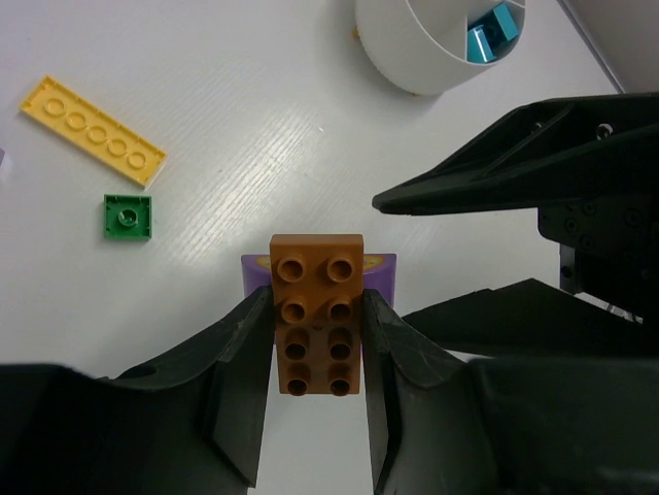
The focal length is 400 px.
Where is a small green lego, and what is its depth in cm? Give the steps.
Pixel: (127, 211)
Edge pixels: (105, 217), (150, 217)
Size in the image = 150 - 105 = 45 px
Real size: about 3.2 cm
Distance from the camera = focal length * real size / size in the image = 400 * 3.2 / 45 = 28.4 cm
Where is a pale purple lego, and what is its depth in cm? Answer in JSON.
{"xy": [378, 265], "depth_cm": 15.4}
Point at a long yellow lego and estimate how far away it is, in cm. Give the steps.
Pixel: (54, 105)
Edge pixels: (82, 147), (104, 114)
Size in the image = sqrt((104 - 82)^2 + (147 - 114)^2) = 40 px
Real size: about 3.0 cm
Distance from the camera = focal length * real size / size in the image = 400 * 3.0 / 40 = 30.0 cm
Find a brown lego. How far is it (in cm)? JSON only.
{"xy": [316, 268], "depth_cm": 13.5}
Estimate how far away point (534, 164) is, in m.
0.126
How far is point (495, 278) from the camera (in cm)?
46.9
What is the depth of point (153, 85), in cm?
32.3
